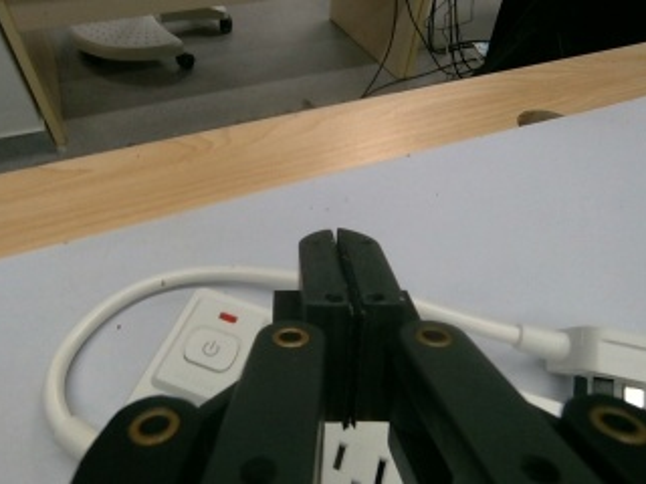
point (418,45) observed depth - 5 ft
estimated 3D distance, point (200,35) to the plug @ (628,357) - 7 ft
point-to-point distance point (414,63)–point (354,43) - 1 ft
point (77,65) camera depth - 5 ft
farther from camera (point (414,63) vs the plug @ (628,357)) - point (414,63)
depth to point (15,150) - 4 ft
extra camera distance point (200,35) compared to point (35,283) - 5 ft
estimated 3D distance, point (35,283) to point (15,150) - 4 ft
